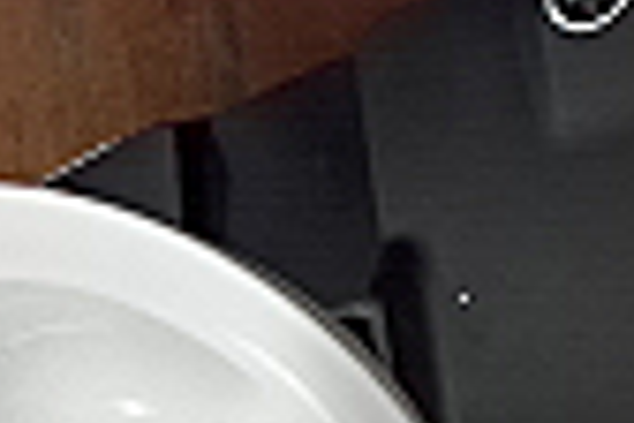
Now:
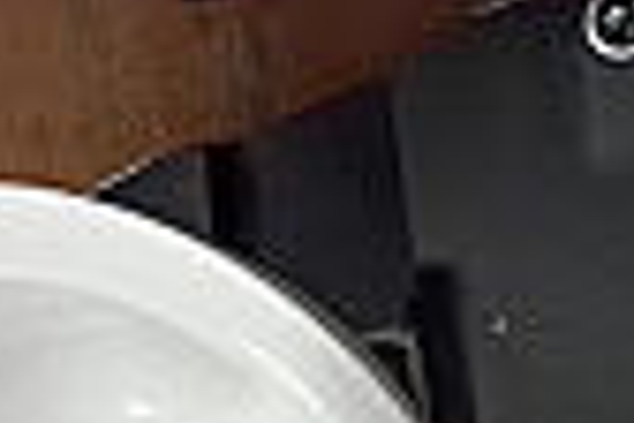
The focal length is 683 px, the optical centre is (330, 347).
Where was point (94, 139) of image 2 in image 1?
[64, 119]
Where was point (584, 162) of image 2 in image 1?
[545, 136]
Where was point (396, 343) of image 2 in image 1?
[360, 317]
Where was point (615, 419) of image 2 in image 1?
[573, 387]
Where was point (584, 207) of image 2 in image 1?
[545, 181]
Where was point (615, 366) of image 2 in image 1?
[573, 335]
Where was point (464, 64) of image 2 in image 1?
[427, 39]
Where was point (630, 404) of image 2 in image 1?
[587, 372]
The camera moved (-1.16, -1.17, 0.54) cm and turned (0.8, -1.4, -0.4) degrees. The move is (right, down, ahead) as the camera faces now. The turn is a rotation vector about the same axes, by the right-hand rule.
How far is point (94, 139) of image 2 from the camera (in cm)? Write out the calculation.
Same point in image 1: (64, 119)
Lens distortion: small
Corrected for the turn = (64, 119) rotated by (-0.8, 1.4, 0.4) degrees = (86, 130)
Disparity in y = 130 - 139 = -9 px, too small to triangulate
Depth ≈ 106.1 cm
